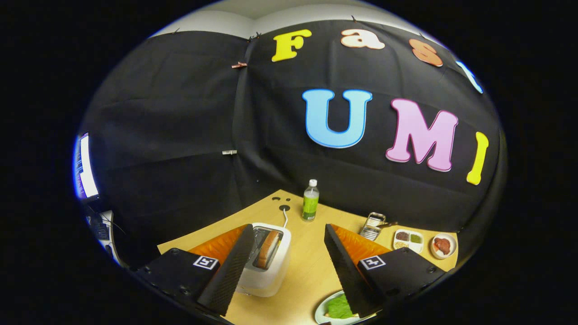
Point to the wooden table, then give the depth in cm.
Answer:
(312, 257), 40.3 cm

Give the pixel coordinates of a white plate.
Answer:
(321, 311)

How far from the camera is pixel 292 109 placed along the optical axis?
721 millimetres

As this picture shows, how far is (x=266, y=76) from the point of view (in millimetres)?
743

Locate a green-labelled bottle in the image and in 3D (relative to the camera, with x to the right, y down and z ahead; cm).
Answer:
[310, 201], at (7.0, 15.0, 57.7)

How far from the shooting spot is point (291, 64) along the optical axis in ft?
2.08

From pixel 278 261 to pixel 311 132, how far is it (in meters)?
0.64

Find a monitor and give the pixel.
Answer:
(85, 167)

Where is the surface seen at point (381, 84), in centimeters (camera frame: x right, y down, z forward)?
(38.3, -41.5, 45.0)

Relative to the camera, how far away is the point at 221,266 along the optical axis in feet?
0.21

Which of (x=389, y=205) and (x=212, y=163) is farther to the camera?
(x=212, y=163)

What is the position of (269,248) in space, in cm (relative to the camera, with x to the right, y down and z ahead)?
(-4.9, 19.3, 26.3)

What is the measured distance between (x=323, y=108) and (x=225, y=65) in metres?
0.80

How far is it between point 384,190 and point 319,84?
2.150 ft

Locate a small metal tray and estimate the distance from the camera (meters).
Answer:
(372,225), 0.485 meters

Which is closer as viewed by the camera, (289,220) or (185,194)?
(289,220)

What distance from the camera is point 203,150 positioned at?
0.78m

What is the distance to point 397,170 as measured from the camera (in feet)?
1.72

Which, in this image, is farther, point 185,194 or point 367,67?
point 185,194

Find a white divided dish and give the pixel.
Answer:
(408, 239)

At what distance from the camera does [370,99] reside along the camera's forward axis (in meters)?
0.51

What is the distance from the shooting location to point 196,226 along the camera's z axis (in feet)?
2.54

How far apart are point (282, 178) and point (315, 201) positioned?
364mm
